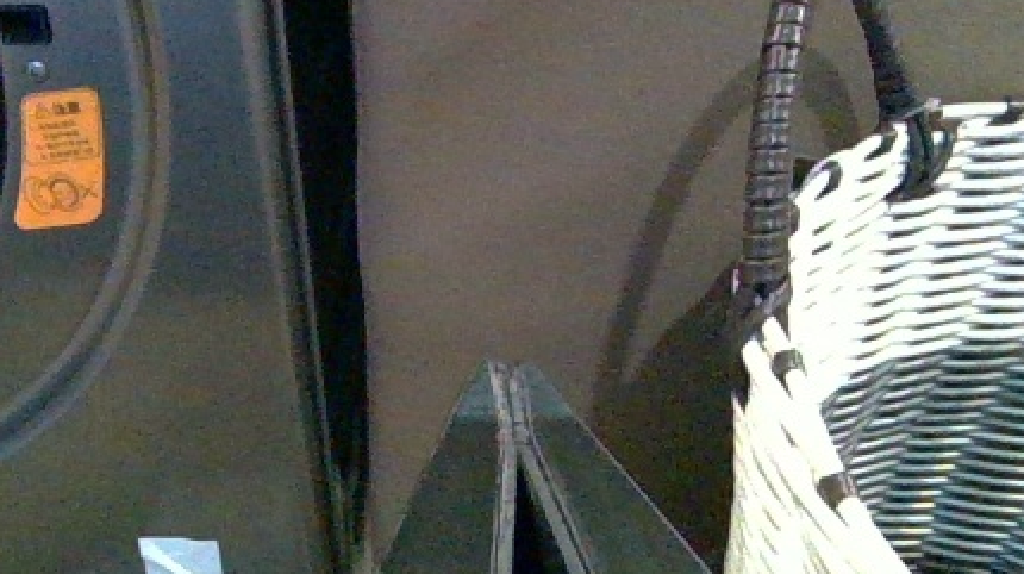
What would you say the width of the yellow sticker is? Use m. -> 0.033 meters.
I want to know how far the yellow sticker is from the camera. Use m. -> 0.364 meters.
